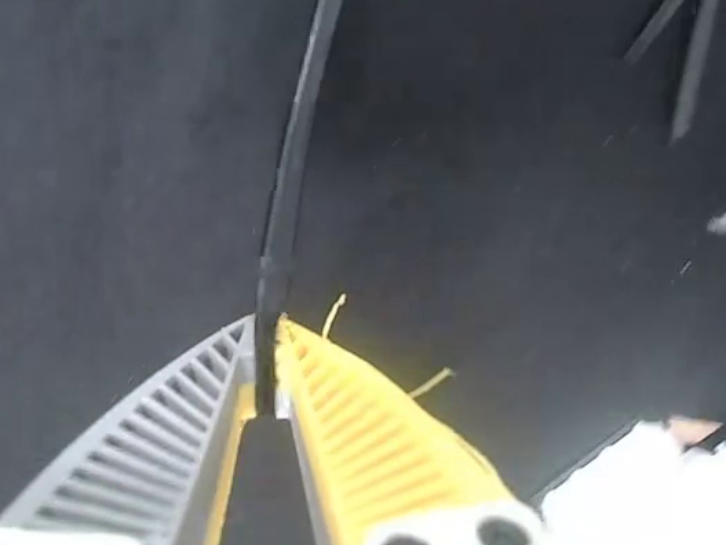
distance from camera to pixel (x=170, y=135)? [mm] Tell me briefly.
The camera depth at pixel (x=170, y=135) is 146 millimetres.

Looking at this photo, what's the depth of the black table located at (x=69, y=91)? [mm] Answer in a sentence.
Seen from the camera, the black table located at (x=69, y=91) lies at a depth of 137 millimetres.

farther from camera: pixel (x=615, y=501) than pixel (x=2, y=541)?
Yep

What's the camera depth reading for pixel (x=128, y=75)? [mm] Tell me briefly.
The z-distance from the camera to pixel (x=128, y=75) is 137 millimetres.

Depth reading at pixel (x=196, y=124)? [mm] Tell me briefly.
Measured from the camera, pixel (x=196, y=124) is 146 millimetres away.

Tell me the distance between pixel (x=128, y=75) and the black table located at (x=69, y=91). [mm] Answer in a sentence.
The segment joining pixel (x=128, y=75) and the black table located at (x=69, y=91) has a length of 14 millimetres.

